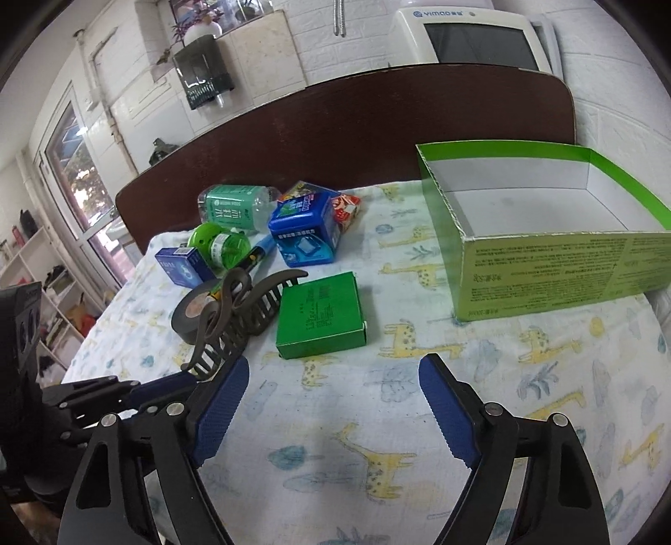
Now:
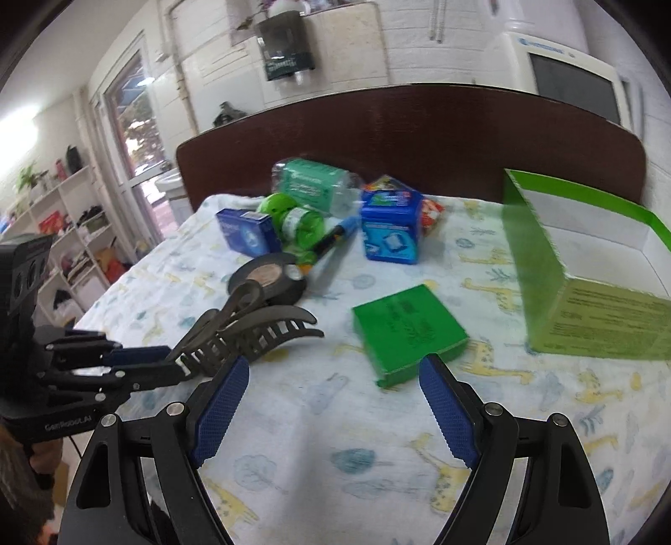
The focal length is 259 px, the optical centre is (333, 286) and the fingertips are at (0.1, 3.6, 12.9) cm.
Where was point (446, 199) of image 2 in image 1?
[363, 190]
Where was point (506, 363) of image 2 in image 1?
[431, 340]
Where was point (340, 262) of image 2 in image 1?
[265, 275]
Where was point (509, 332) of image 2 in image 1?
[432, 308]
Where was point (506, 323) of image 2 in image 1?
[429, 300]
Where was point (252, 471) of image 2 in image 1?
[211, 480]
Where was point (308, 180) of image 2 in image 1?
[229, 204]
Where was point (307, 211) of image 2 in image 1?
[229, 235]
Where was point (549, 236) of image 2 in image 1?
[449, 202]
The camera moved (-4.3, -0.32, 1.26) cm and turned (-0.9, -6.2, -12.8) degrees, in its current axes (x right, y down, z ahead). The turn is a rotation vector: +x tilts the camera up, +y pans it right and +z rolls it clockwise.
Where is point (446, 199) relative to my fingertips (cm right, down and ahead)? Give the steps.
Same point in image 1: (363, 190)
Lens distortion: too large to triangulate
Depth by eye ≈ 28.8 cm
Right of the camera ≈ 14.0 cm
Down from the camera ≈ -10.8 cm
Offset = (right, down, depth) − fingertips = (14.0, -10.8, 28.8) − (0.1, 3.6, 12.9) = (13.9, -14.4, 15.9) cm
If I closed now, would that point be between the fingertips? no
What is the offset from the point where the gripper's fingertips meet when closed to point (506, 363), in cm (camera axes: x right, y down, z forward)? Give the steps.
Same point in image 1: (431, 340)
Lens distortion: too large to triangulate
Depth by eye ≈ 13.5 cm
Right of the camera ≈ 11.2 cm
Down from the camera ≈ 5.0 cm
Offset = (right, down, depth) − fingertips = (11.2, 5.0, 13.5) − (0.1, 3.6, 12.9) = (11.1, 1.4, 0.6) cm
If I closed now, would that point be between the fingertips? no
